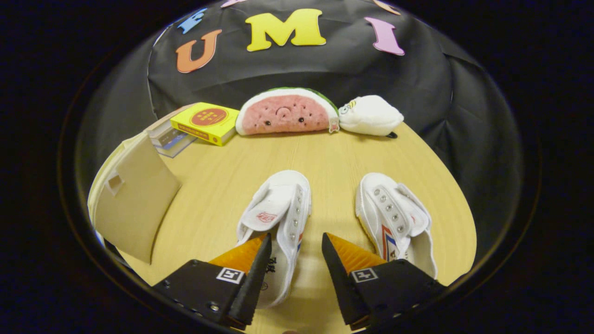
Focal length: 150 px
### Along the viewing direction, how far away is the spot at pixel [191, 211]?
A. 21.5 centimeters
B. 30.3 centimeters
A

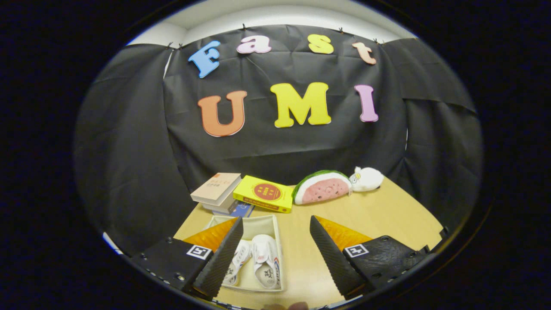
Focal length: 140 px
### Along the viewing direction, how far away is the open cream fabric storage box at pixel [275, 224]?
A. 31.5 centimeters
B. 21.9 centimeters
A

